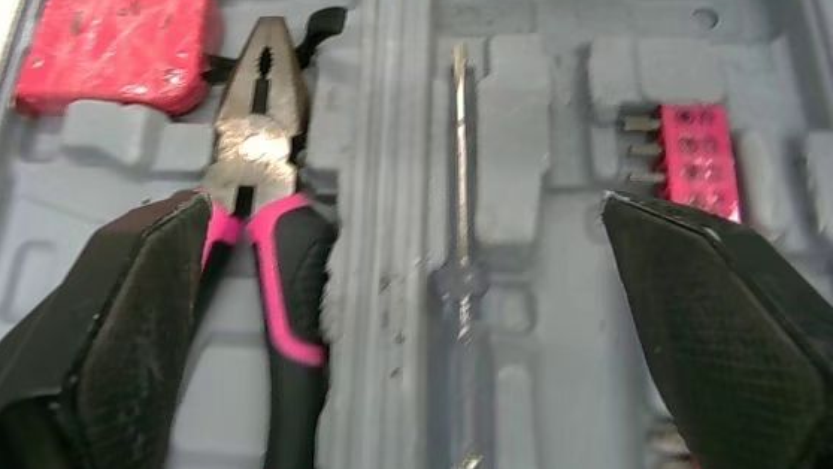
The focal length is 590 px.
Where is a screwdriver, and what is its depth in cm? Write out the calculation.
Position in the image: (460, 280)
Edge pixels: (436, 279), (484, 277)
Span in the image = sqrt((484 - 436)^2 + (279 - 277)^2) = 48 px
Real span: about 1.3 cm
Distance from the camera = focal length * real span / span in the image = 590 * 1.3 / 48 = 16.0 cm
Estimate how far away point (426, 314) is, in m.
0.14
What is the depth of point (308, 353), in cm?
14.2
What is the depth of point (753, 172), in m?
0.15
